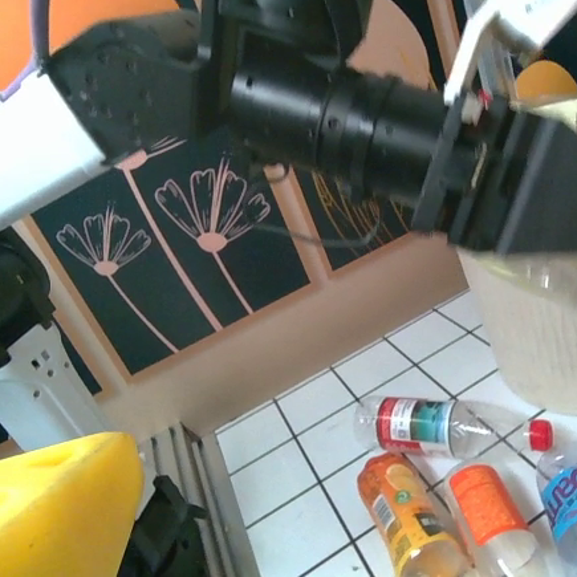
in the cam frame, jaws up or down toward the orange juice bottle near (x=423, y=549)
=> down
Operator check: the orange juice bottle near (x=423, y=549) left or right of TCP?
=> right
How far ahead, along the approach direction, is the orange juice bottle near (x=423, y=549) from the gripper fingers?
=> ~222 millimeters
